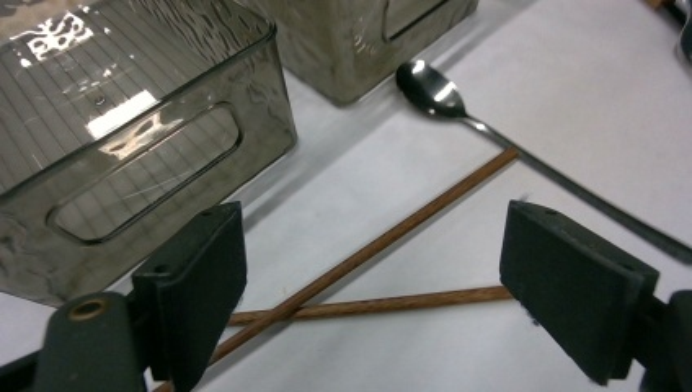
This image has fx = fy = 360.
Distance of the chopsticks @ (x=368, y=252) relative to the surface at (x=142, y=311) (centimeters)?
12.5cm
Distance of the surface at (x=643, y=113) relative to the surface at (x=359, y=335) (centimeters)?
21.9cm
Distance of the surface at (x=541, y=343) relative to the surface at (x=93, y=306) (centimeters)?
16.7cm
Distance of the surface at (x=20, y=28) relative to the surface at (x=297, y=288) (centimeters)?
32.6cm
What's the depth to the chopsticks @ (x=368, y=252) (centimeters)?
18.0cm
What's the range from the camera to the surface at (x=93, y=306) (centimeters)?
6.0cm
